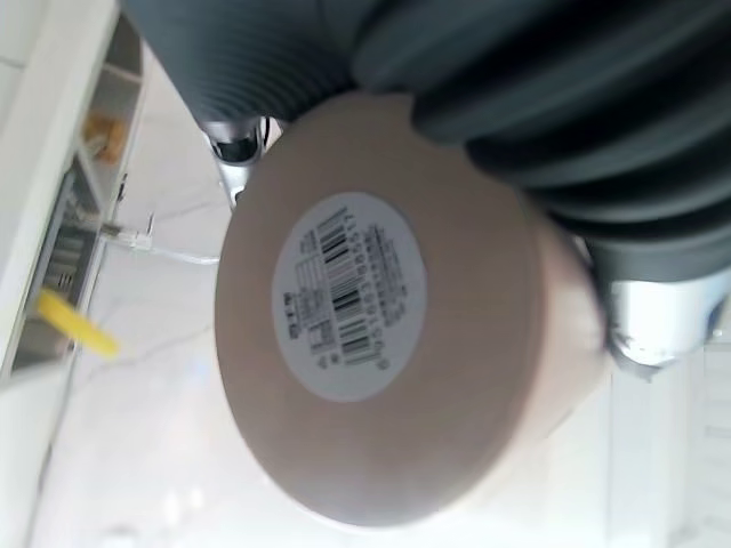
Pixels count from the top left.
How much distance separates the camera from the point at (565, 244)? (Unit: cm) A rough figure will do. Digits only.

6

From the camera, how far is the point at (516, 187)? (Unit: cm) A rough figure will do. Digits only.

6

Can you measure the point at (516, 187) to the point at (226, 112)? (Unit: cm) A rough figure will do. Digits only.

7

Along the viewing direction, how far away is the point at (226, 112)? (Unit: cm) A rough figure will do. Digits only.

9

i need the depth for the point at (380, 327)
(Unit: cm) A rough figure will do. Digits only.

7

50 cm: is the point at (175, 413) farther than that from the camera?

yes

